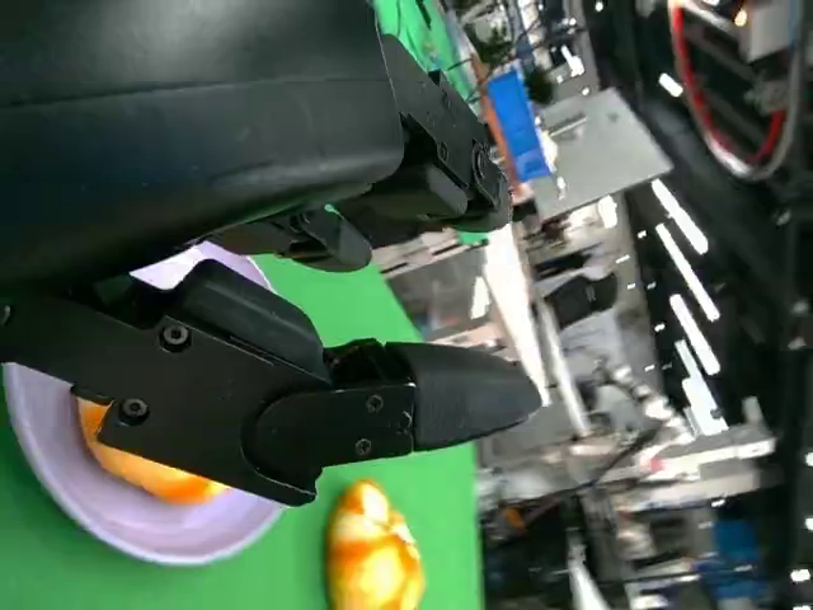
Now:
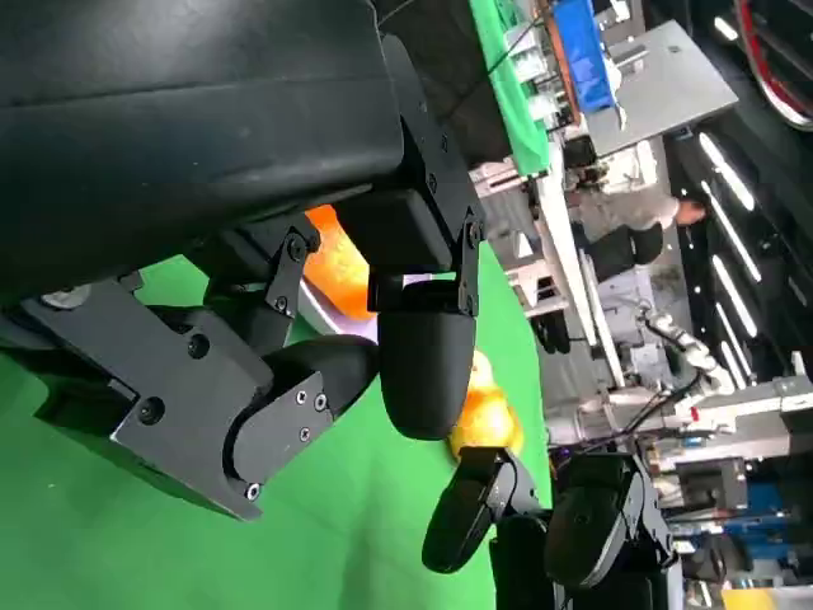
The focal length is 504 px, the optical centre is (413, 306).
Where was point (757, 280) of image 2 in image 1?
[714, 318]
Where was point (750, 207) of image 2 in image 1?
[703, 250]
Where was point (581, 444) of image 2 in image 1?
[547, 497]
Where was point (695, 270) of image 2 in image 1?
[657, 308]
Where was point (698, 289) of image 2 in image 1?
[660, 326]
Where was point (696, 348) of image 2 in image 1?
[653, 399]
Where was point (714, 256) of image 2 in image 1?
[673, 295]
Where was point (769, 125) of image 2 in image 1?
[716, 175]
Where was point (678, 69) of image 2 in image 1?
[616, 136]
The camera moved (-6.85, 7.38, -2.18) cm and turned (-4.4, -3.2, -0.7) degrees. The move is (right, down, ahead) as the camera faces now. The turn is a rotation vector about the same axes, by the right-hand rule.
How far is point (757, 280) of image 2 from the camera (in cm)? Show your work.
In image 1: (714, 318)
Lens distortion: small
Without the rotation = (714, 318) rotated by (4.4, 3.2, 0.7) degrees = (754, 283)
Disparity in x = 754 - 757 = -3 px, too small to triangulate
Estimated depth: about 485.3 cm
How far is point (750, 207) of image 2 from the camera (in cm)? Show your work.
In image 1: (703, 250)
Lens distortion: small
Without the rotation = (703, 250) rotated by (4.4, 3.2, 0.7) degrees = (746, 212)
Disparity in y = 212 - 207 = 5 px, too small to triangulate
Estimated depth: about 489.4 cm
